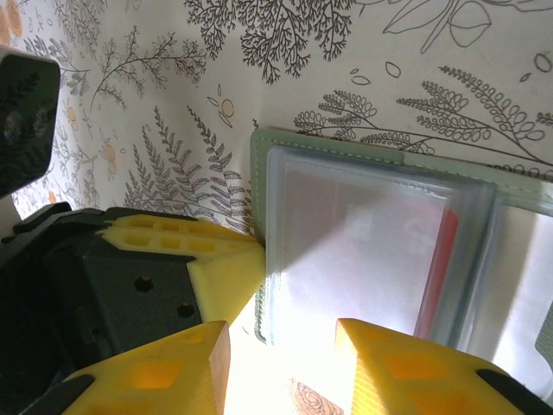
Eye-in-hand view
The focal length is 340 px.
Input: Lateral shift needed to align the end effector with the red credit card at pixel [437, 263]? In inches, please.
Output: right 1.7
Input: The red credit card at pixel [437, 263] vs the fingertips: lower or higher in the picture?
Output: higher
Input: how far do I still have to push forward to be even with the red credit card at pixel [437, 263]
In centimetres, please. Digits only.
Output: 0.7
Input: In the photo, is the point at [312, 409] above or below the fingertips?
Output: below
